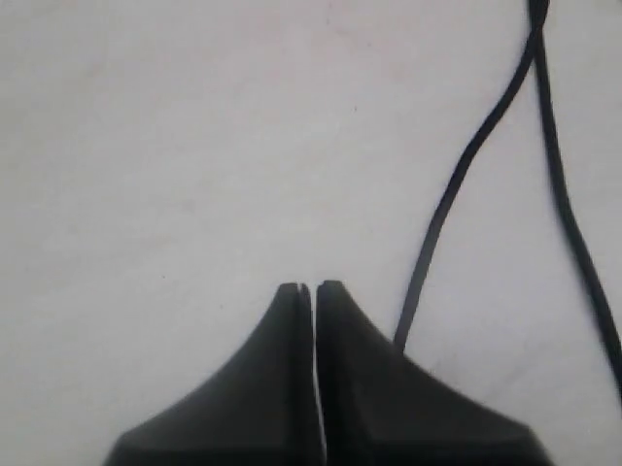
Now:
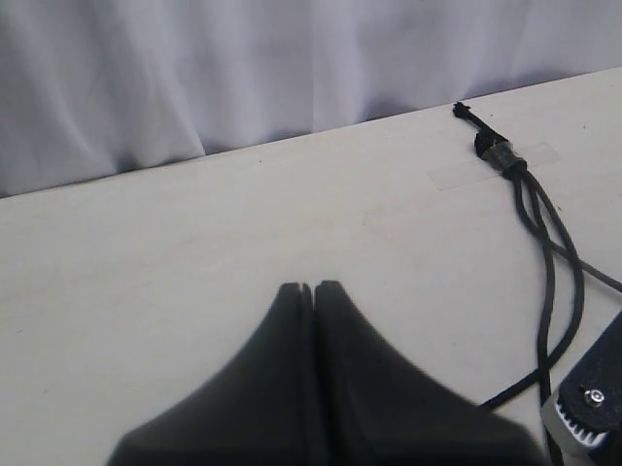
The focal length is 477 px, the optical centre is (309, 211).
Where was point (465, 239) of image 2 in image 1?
[460, 37]
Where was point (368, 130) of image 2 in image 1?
out of view
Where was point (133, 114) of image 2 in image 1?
out of view
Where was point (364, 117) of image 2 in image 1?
out of view
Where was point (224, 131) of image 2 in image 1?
out of view
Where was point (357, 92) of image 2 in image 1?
out of view
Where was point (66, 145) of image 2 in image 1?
out of view
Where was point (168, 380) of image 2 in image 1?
[90, 258]
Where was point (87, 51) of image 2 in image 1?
out of view
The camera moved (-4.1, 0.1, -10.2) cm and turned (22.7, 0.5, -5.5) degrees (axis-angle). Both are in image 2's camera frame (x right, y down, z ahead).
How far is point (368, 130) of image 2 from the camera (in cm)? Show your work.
In image 1: out of view, so can't triangulate
Estimated depth ≈ 57.2 cm
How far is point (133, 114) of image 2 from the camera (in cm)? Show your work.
In image 1: out of view, so can't triangulate
Estimated depth ≈ 48.9 cm
